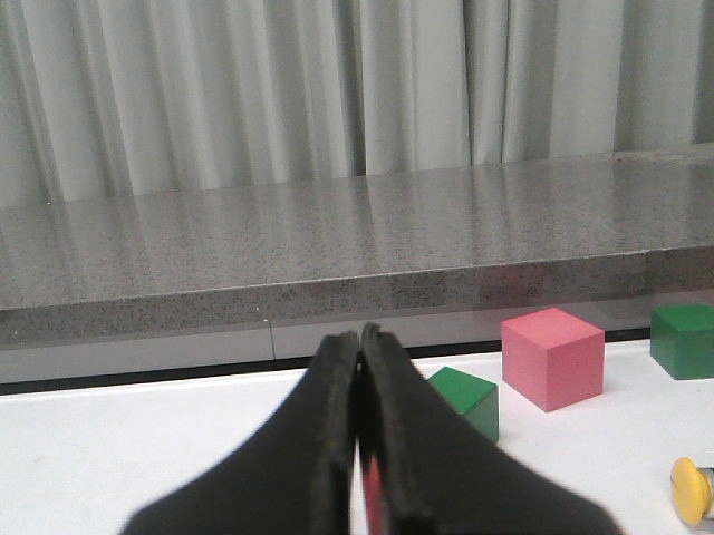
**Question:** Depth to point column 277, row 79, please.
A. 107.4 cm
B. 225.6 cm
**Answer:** A

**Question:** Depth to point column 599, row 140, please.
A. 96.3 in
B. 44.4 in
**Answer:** B

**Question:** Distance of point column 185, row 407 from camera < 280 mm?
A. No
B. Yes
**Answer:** A

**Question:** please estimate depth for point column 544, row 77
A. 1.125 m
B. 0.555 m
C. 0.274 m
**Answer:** A

